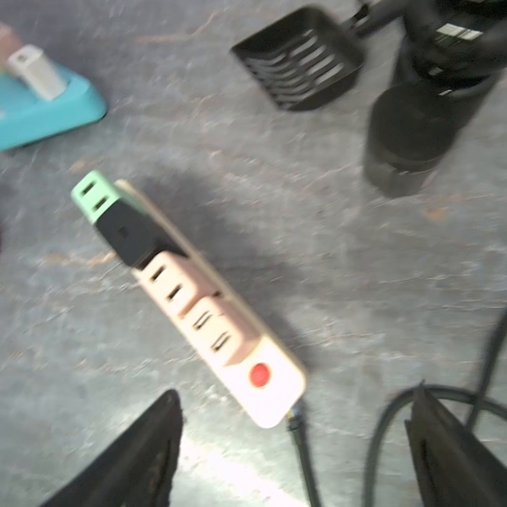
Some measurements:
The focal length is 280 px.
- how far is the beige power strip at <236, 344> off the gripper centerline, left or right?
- Left 4 centimeters.
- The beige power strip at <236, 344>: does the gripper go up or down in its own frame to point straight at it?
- Down.
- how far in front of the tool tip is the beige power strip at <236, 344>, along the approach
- 7 centimeters.
